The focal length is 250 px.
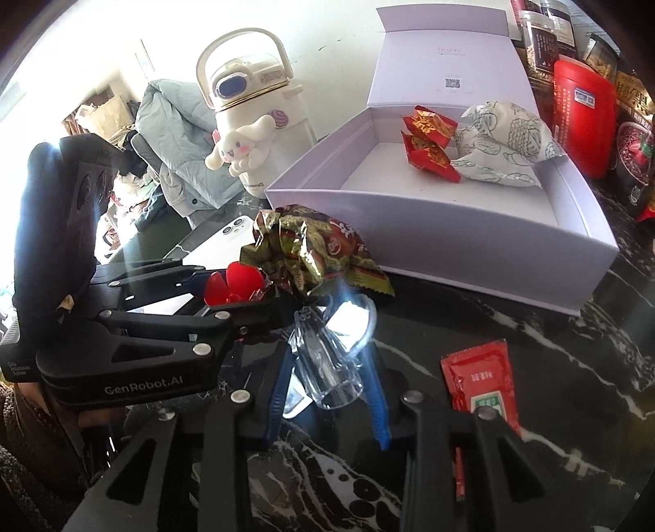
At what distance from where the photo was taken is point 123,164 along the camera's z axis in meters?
1.385

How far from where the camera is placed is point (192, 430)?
0.062 metres

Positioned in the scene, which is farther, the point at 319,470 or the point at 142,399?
the point at 319,470

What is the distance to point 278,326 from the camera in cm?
13.3

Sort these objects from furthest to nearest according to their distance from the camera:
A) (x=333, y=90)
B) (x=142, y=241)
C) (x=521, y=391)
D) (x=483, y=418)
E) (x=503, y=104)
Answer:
1. (x=142, y=241)
2. (x=333, y=90)
3. (x=503, y=104)
4. (x=521, y=391)
5. (x=483, y=418)

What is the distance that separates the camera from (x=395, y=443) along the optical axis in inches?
2.50

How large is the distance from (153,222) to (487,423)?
1.053 m

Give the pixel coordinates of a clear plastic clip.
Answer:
[331, 360]

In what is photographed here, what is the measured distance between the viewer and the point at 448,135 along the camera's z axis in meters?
0.196

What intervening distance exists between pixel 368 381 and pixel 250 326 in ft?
0.207

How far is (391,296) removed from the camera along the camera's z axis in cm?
15.3

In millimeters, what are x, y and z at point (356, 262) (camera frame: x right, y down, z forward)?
(18, -12, 147)

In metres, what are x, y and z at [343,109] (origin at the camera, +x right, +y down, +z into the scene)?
(0.054, -0.526, 0.626)

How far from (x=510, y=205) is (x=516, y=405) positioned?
0.546ft

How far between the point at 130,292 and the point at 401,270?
0.176m

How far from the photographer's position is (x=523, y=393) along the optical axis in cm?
9.1

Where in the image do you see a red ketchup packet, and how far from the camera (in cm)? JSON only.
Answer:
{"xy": [479, 380], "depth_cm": 9.8}

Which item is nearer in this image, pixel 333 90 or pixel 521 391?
pixel 521 391

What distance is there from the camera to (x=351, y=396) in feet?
0.346
